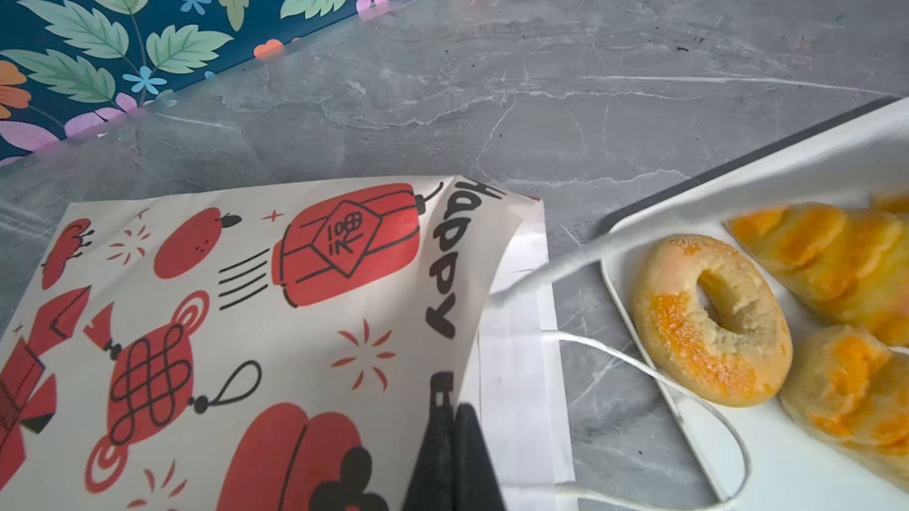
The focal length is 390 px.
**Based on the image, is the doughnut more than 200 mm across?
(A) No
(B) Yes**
A

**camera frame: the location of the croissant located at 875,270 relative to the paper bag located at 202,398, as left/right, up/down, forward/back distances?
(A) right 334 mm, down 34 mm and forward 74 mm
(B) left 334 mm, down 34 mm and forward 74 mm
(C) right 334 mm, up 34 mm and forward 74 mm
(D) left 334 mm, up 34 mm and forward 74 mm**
C

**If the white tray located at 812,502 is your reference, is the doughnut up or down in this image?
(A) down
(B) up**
B

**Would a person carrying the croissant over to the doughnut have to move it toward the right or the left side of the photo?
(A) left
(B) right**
A

